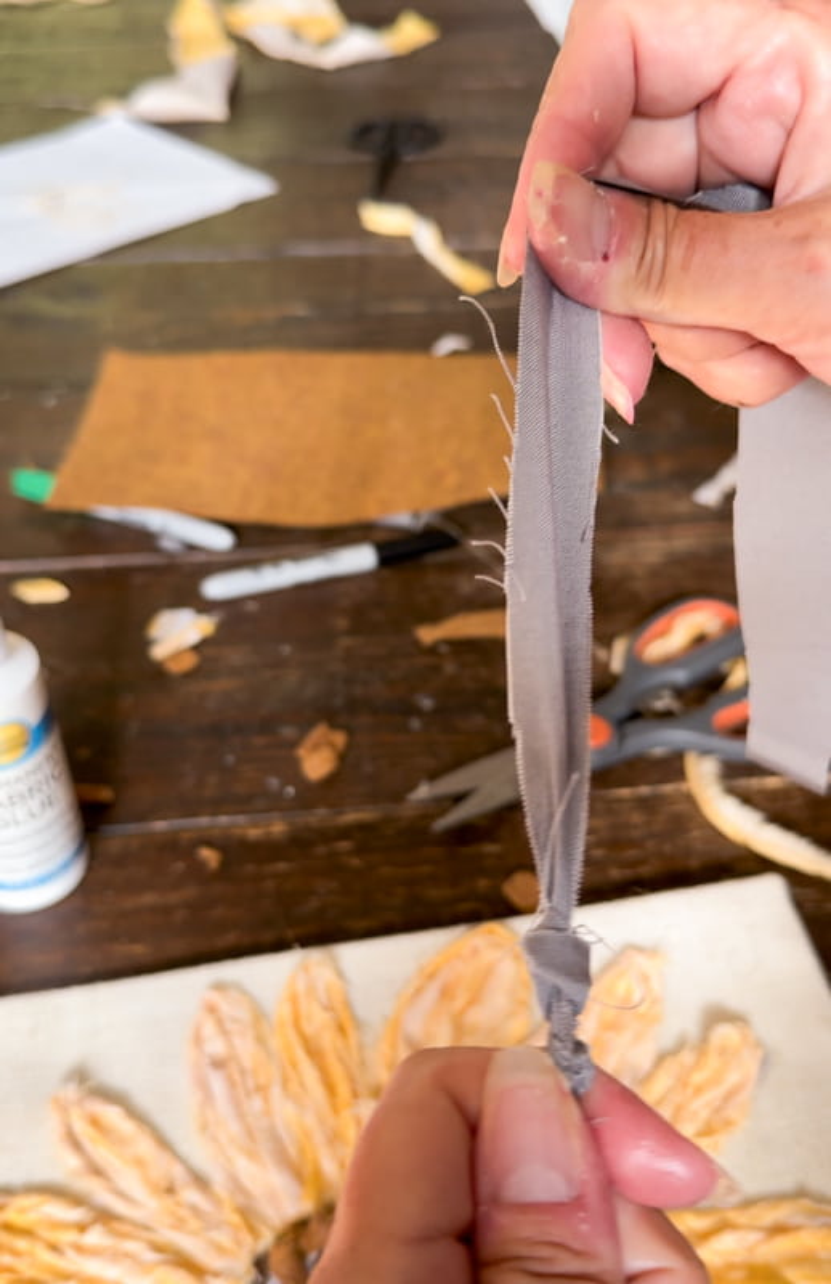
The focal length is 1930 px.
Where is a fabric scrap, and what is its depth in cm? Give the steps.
Position in the image: (286, 434)
Edges: (74, 440), (501, 430)
Apparent span = sqrt((501 - 74)^2 + (440 - 430)^2) = 427 px
Actual span ≈ 17.0 cm
Distance = focal length * actual span / apparent span = 1930 * 17.0 / 427 = 76.8 cm
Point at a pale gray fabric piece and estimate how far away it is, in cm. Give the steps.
Position in the image: (557, 628)
Edges: (531, 255), (576, 1090)
Apparent span = sqrt((576 - 531)^2 + (1090 - 255)^2) = 836 px
Actual span ≈ 19.5 cm
Distance = focal length * actual span / apparent span = 1930 * 19.5 / 836 = 45.0 cm
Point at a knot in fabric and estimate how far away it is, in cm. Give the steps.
Position in the image: (562, 992)
Edges: (546, 907), (578, 1092)
Apparent span = sqrt((578 - 546)^2 + (1092 - 907)^2) = 188 px
Actual span ≈ 4.5 cm
Distance = focal length * actual span / apparent span = 1930 * 4.5 / 188 = 46.2 cm
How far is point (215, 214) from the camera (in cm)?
92.7
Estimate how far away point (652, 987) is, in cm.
56.4
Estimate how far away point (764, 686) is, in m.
0.563
